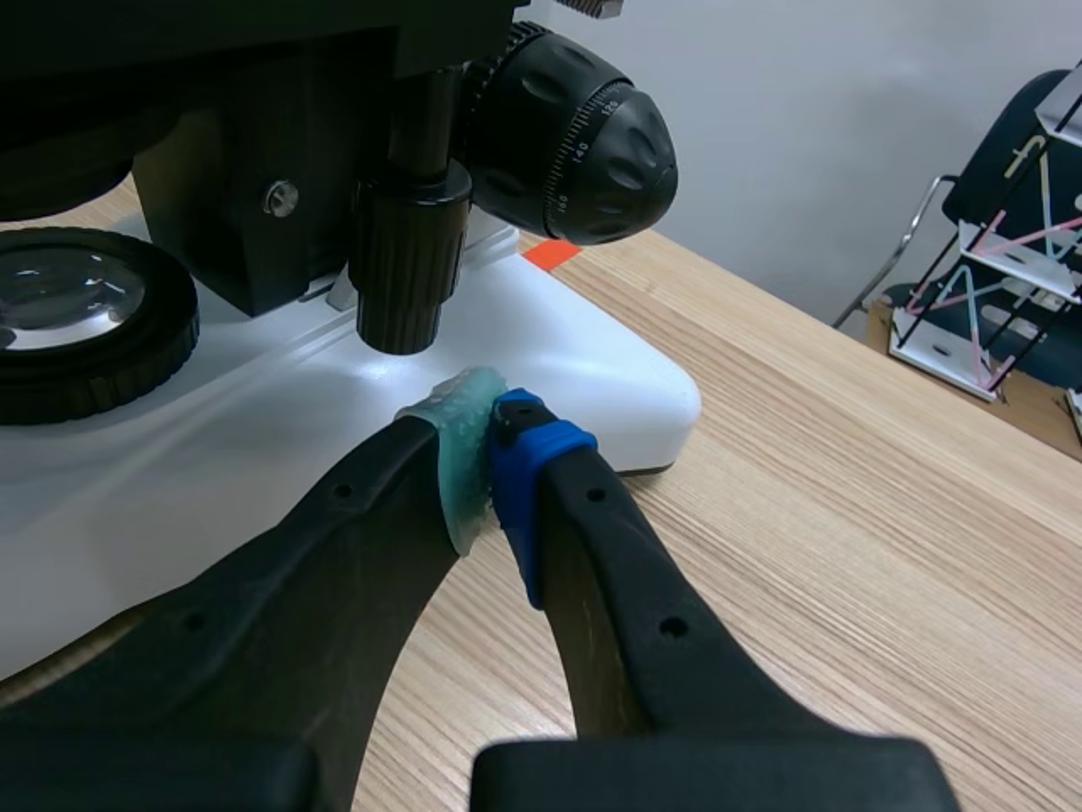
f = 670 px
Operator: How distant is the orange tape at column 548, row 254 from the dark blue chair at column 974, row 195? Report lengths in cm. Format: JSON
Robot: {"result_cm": 83.9}
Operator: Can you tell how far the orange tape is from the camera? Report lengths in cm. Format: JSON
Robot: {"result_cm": 38.5}
